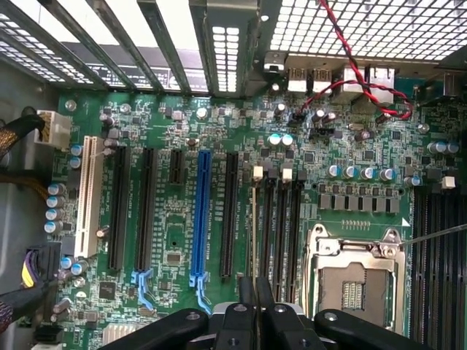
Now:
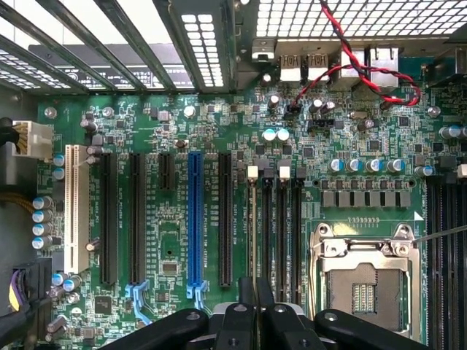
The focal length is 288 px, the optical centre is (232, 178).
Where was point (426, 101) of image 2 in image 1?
[417, 118]
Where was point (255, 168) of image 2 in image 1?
[261, 168]
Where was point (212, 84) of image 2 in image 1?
[225, 89]
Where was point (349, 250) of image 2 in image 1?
[341, 250]
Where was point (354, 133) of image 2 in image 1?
[352, 142]
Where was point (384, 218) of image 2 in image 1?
[374, 222]
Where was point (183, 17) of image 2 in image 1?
[214, 28]
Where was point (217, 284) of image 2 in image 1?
[218, 275]
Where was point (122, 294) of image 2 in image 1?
[126, 280]
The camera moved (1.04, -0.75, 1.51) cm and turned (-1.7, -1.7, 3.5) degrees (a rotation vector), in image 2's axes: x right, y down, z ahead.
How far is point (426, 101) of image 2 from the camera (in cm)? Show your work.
Same point in image 1: (417, 118)
Lens distortion: small
Without the rotation = (417, 118) rotated by (1.7, 1.7, -3.5) degrees = (426, 96)
Shift in y = 96 - 101 = -5 px, too small to triangulate
Estimated depth ≈ 20.0 cm
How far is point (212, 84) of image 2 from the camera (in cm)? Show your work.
Same point in image 1: (225, 89)
Lens distortion: small
Without the rotation = (225, 89) rotated by (1.7, 1.7, -3.5) degrees = (228, 80)
Shift in x = 228 - 212 = 16 px
Pixels from centre = 228 - 232 = -4 px
Depth = (focal length × move right - pixels from centre × move ahead) / shift = (288 × 1.04 - (-4) × 1.51) / 16 = (299.52 - (-6.04)) / 16 = 305.56 / 16 = 19.1 cm
